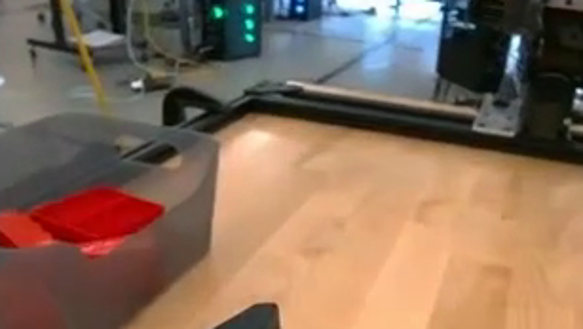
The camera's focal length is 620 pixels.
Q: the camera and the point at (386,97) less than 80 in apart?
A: Yes
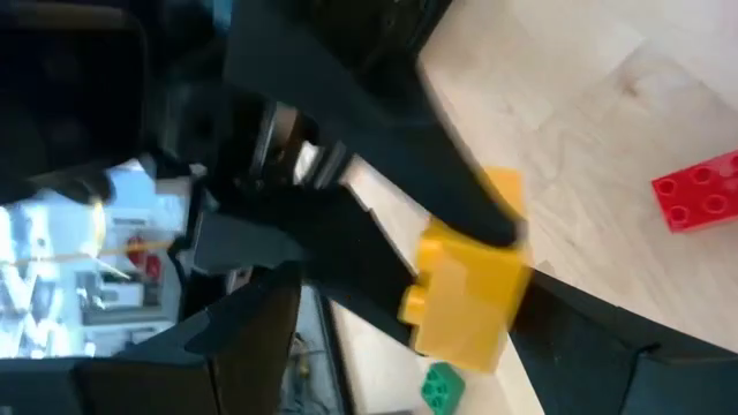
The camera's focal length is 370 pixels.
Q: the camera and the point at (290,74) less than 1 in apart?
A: No
